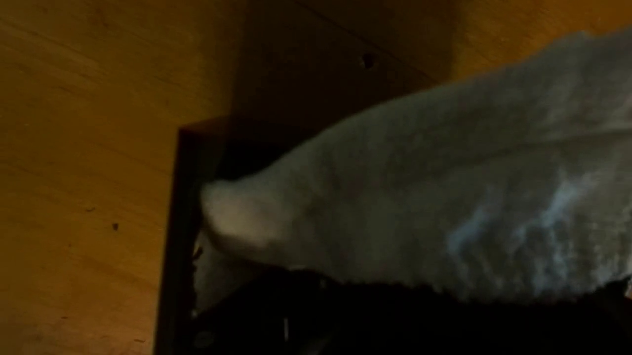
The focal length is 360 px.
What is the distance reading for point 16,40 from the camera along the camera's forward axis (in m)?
0.19

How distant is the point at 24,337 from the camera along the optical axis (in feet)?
0.73

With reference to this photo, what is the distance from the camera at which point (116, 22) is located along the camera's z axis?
194 millimetres

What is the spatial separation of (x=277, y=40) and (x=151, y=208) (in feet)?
0.41

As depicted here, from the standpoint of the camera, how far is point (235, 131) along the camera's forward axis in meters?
0.21

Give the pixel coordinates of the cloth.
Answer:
[395, 197]

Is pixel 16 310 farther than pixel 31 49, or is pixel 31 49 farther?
pixel 16 310

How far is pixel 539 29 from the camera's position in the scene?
8.95 inches

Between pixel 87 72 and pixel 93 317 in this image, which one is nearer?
pixel 87 72

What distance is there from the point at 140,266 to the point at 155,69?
0.391 feet

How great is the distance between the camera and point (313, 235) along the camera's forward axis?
10.9 centimetres

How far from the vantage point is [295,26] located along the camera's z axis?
0.21 meters

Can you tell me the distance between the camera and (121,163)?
21.0cm

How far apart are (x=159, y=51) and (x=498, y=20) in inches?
7.93

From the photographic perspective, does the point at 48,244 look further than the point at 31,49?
Yes

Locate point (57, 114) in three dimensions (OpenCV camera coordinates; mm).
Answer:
(-143, -36, 200)

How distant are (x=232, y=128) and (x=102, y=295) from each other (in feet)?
0.43

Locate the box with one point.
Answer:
[170,246]

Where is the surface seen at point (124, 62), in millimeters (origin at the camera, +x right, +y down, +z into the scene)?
(-106, -65, 199)
